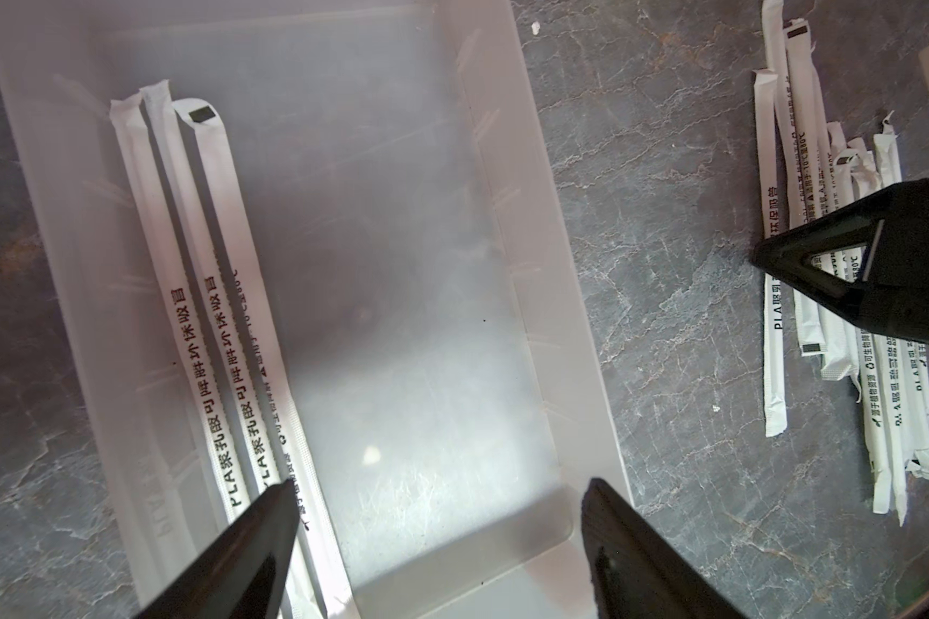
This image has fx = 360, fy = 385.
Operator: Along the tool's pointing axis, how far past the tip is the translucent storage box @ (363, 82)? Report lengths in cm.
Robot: 14.4
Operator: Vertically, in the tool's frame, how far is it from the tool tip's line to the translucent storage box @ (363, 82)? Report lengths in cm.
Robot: up: 9.4
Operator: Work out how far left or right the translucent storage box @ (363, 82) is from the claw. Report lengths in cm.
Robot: left: 3.6
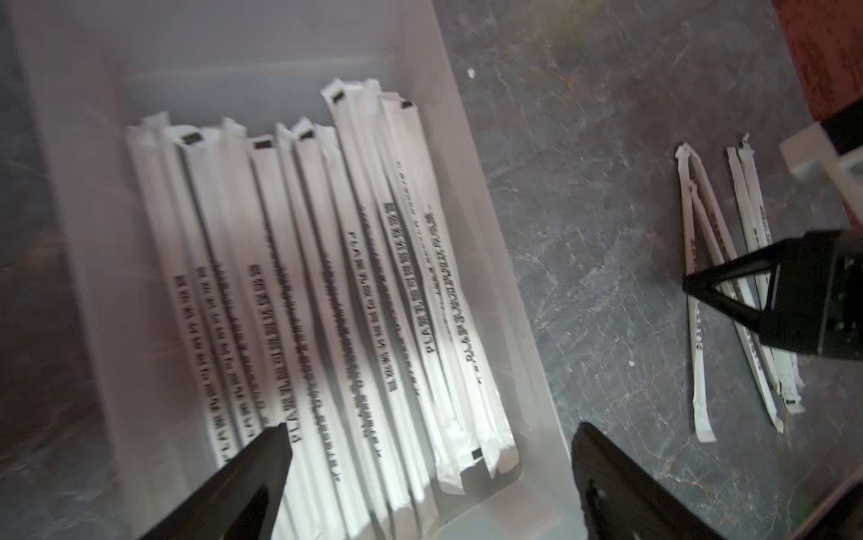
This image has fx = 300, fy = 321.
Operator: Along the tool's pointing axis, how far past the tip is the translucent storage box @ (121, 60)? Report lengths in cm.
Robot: 12.6
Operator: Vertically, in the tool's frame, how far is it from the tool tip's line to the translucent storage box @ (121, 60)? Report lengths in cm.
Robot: up: 10.7
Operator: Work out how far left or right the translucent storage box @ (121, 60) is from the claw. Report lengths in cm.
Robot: left: 16.2
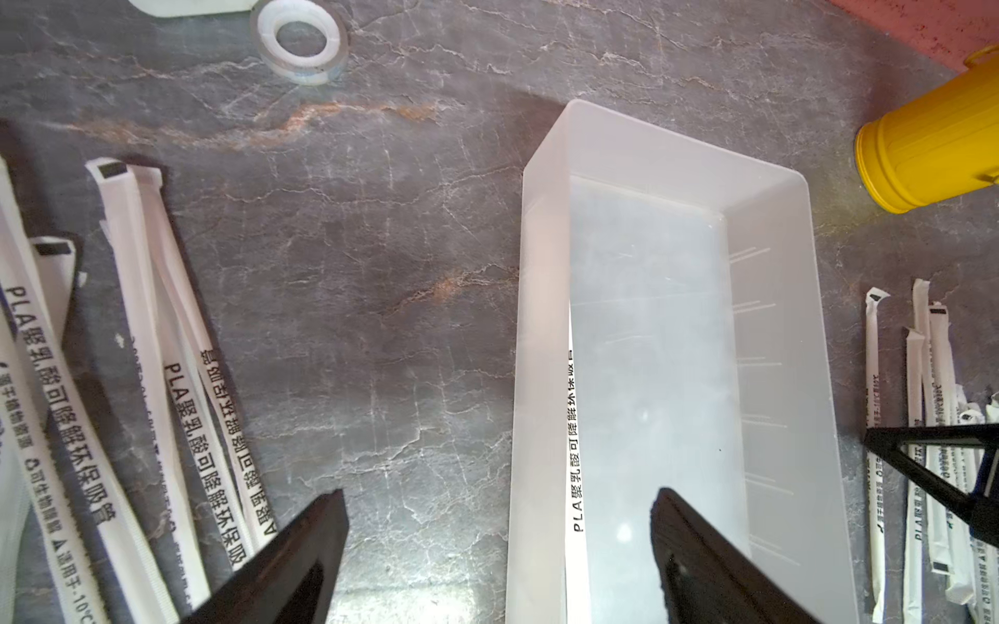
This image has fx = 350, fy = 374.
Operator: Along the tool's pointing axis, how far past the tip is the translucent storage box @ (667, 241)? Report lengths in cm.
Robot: 17.9
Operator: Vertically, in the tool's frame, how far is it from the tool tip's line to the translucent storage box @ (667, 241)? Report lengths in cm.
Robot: up: 1.6
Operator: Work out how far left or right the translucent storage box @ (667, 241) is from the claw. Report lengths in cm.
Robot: right: 12.2
